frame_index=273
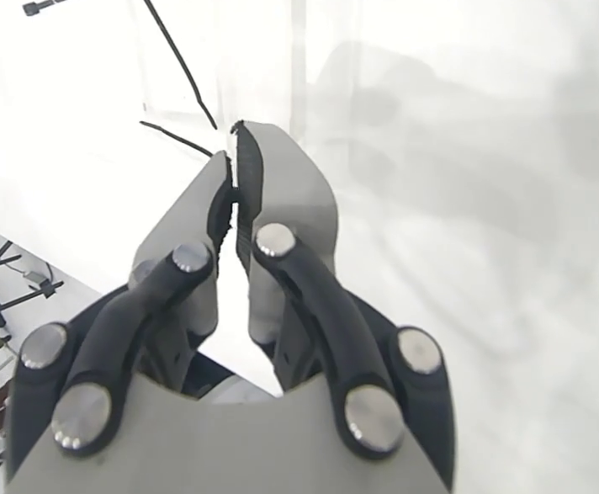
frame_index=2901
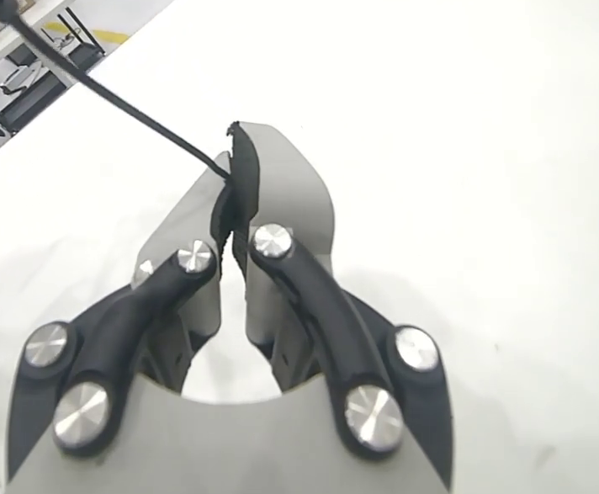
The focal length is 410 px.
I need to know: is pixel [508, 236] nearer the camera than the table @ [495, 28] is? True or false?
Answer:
True
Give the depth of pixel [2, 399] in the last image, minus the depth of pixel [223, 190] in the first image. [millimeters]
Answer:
133 mm
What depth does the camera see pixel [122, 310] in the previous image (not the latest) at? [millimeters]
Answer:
Around 72 mm
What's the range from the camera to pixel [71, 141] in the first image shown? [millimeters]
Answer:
Around 238 mm
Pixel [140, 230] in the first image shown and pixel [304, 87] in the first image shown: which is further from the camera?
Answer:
Pixel [140, 230] in the first image shown
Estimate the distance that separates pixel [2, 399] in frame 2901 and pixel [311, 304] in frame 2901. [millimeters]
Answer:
Around 254 mm
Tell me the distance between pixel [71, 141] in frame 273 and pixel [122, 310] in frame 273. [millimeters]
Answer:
Around 226 mm
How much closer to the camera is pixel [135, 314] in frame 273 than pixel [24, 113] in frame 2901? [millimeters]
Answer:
1803 mm
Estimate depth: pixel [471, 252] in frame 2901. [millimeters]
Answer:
Around 196 mm
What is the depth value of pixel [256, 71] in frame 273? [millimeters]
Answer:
Around 145 mm
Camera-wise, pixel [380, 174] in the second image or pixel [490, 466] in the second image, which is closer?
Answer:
Pixel [490, 466] in the second image
